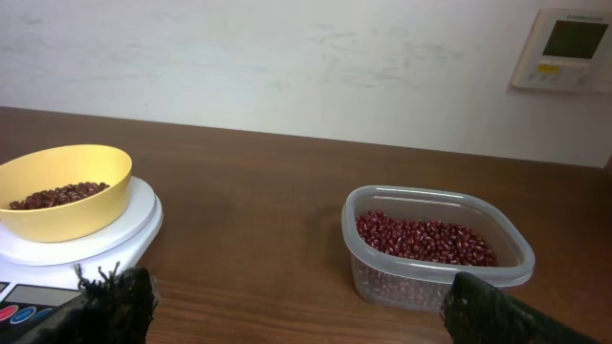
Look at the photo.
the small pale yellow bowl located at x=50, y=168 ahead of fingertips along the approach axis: 22.5 centimeters
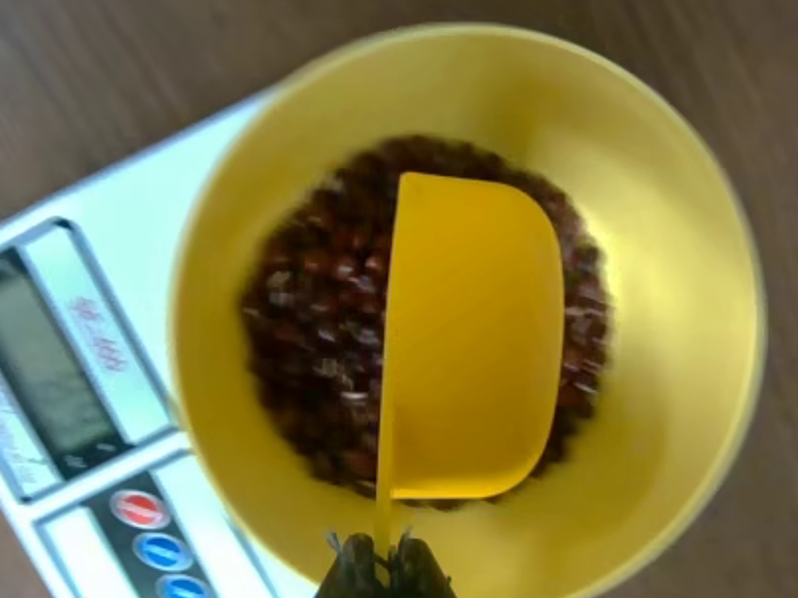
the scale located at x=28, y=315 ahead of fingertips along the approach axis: 9.6 centimeters
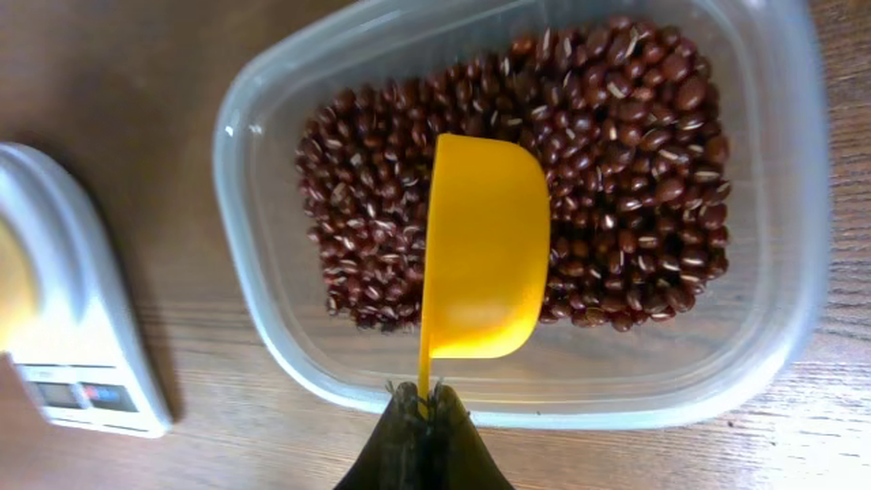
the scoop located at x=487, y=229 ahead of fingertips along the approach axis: 2.3 centimeters
